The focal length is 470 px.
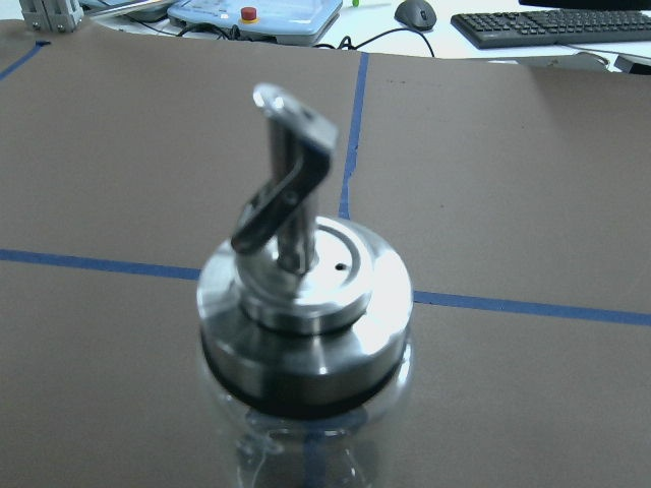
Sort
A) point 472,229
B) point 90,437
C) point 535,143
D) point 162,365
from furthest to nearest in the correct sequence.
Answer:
point 535,143 → point 472,229 → point 162,365 → point 90,437

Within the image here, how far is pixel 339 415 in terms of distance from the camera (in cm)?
10.7

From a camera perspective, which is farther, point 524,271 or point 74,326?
point 524,271

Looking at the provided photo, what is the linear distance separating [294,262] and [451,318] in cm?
23.1

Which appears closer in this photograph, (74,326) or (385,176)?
(74,326)

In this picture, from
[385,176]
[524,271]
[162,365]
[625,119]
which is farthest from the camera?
[625,119]

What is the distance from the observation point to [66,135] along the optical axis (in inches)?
17.53

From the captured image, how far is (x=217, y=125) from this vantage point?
1.543ft

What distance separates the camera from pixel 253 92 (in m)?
0.521

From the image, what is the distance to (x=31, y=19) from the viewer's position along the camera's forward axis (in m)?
0.593

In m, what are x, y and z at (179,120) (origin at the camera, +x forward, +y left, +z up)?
(0.473, 0.148, 0.123)

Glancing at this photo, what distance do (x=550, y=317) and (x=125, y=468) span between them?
0.271 m

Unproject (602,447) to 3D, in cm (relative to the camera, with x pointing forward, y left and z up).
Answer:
(25.4, -15.0, -11.2)

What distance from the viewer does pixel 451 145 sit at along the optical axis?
1.514 ft

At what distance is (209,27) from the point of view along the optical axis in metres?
0.854

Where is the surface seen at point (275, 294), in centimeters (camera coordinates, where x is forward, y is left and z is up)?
(10.1, 1.1, -1.1)

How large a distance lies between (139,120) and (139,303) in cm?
23.7

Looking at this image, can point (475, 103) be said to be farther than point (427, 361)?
Yes

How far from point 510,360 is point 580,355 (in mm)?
47

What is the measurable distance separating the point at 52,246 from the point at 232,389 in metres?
0.297

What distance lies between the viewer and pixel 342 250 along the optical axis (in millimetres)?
111

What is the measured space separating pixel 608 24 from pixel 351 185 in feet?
2.870

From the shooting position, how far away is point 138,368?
0.276 m
